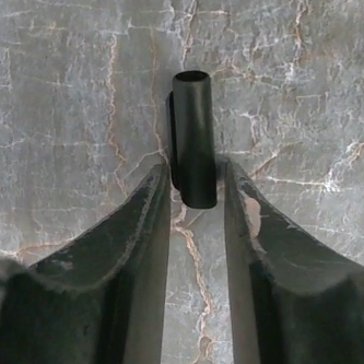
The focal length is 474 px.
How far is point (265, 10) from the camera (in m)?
0.127
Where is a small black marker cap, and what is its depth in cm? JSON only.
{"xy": [193, 125], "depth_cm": 13.5}
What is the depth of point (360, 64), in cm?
13.0
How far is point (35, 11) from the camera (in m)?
0.136
